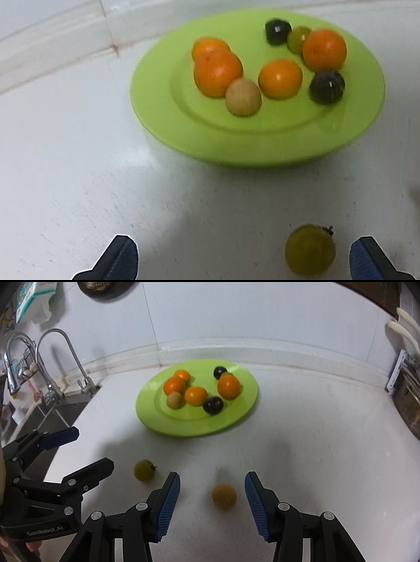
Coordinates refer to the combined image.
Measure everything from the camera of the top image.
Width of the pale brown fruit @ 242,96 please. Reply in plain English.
It measures about 27 millimeters.
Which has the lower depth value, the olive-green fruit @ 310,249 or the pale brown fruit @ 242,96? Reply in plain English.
It looks like the olive-green fruit is nearer.
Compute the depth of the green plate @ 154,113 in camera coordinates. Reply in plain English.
241 millimeters from the camera.
